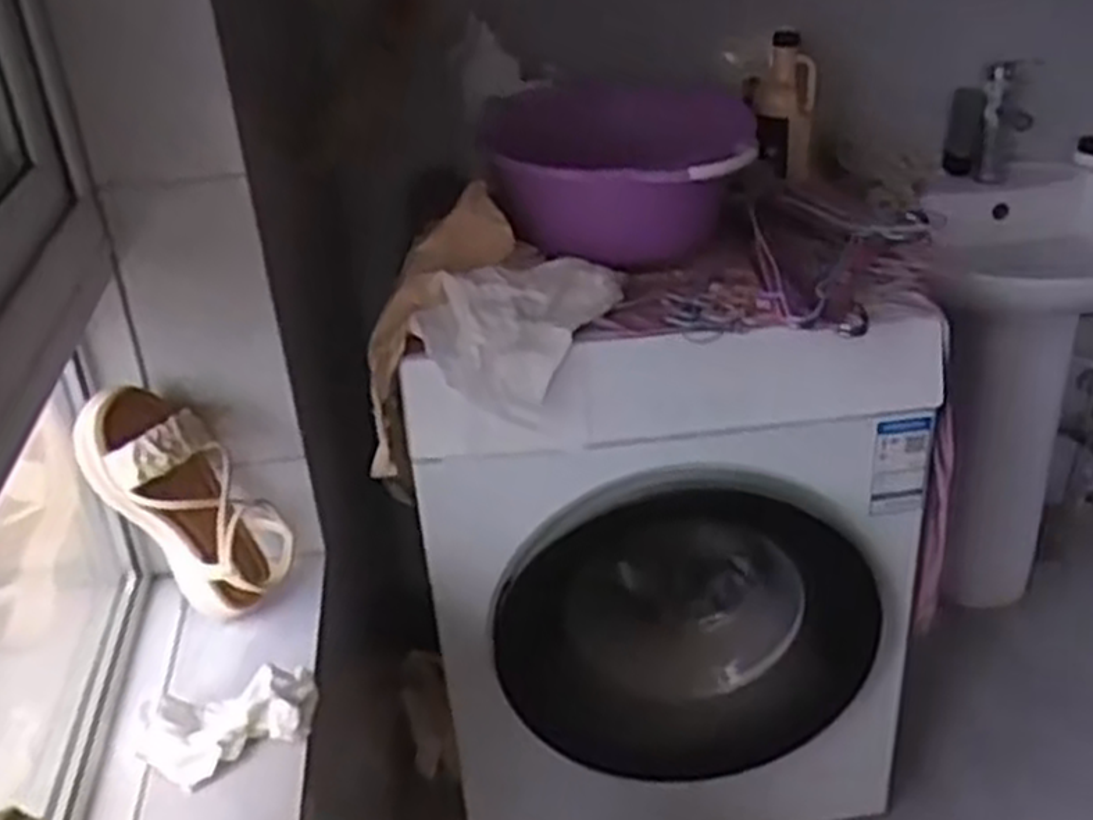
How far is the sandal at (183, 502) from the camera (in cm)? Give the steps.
Opposite edges: (93, 396), (264, 598)
True size ≈ 24.6 cm
Size in pixels = √((264 - 93)² + (598 - 396)²) = 265 px
Focal length ≈ 1090 px
Depth = focal length · true size / size in pixels = 1090 · 24.6 / 265 = 101.2 cm
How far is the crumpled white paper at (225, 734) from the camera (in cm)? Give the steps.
Opposite edges: (135, 753), (318, 700)
True size ≈ 16.1 cm
Size in pixels = √((318 - 135)² + (753 - 700)²) = 191 px
Depth = focal length · true size / size in pixels = 1090 · 16.1 / 191 = 91.9 cm
